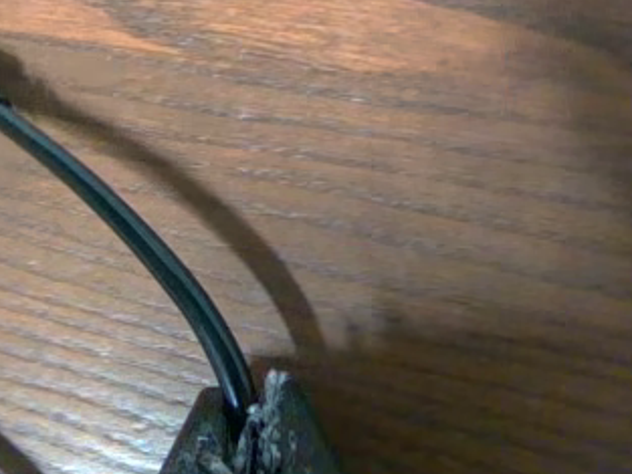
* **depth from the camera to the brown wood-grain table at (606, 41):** 0.106 m
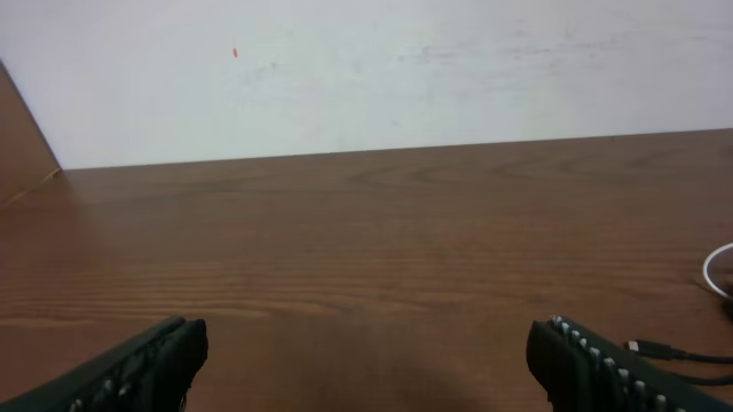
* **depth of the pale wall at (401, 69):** 0.541 m
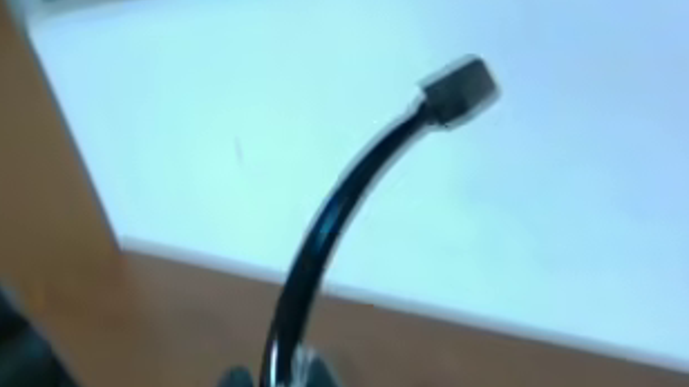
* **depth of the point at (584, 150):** 0.569 m
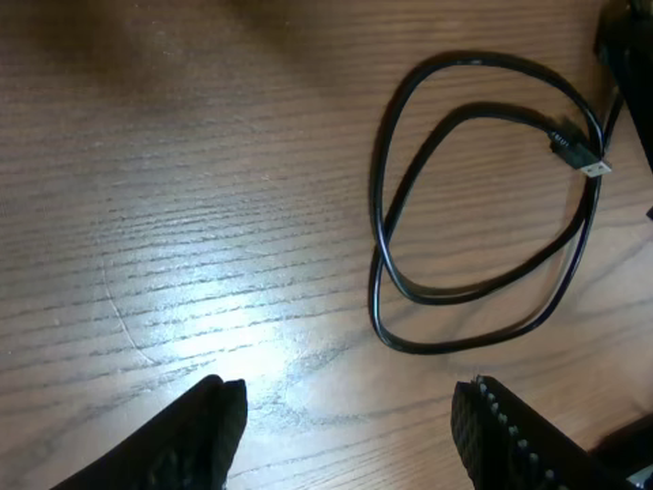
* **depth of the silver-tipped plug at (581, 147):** 0.226 m
